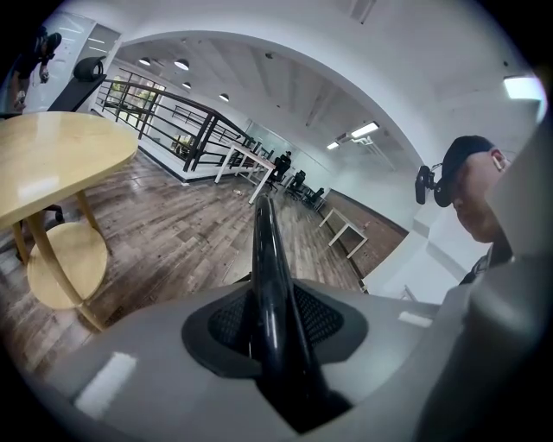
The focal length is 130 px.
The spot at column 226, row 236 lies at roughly 1.24 meters from the camera.
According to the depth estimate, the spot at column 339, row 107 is 3.14 meters from the camera.
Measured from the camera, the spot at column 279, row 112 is 5.21 meters away.
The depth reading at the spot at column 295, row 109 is 4.75 meters.
